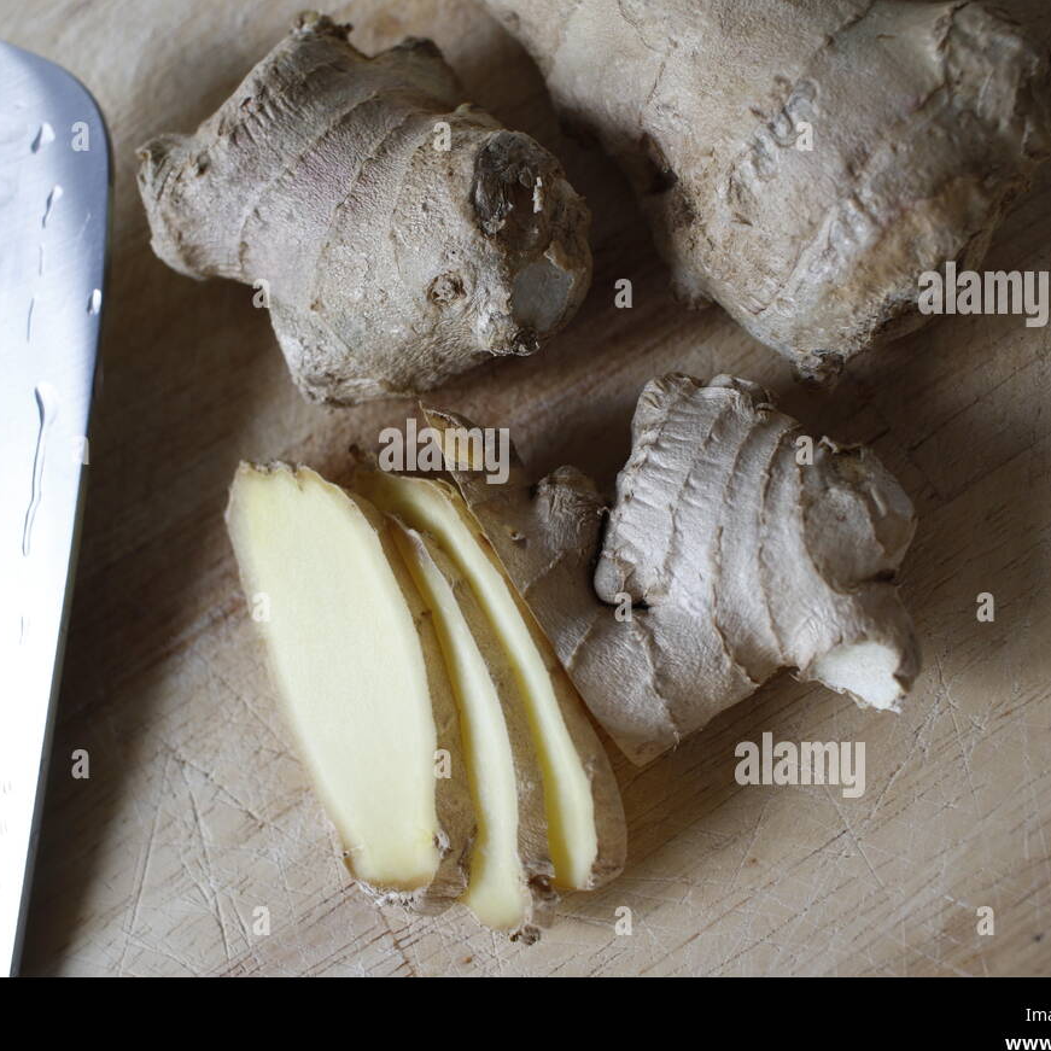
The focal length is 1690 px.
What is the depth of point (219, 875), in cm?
29.2
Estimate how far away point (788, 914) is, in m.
0.280
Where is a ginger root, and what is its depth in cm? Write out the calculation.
Position in the image: (706, 562)
Opposite edges: (485, 535), (889, 582)
Span in pixels = √((889 - 485)² + (582 - 535)²) = 407 px
Physical span ≈ 6.3 cm
Depth = focal length · physical span / span in pixels = 1690 · 6.3 / 407 = 26.2 cm
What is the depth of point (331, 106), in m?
0.269
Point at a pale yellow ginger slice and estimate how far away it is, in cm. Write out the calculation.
Position in the image: (355, 677)
Opposite edges: (280, 467), (437, 900)
Span in pixels = √((437 - 280)² + (900 - 467)²) = 461 px
Physical span ≈ 7.5 cm
Depth = focal length · physical span / span in pixels = 1690 · 7.5 / 461 = 27.5 cm
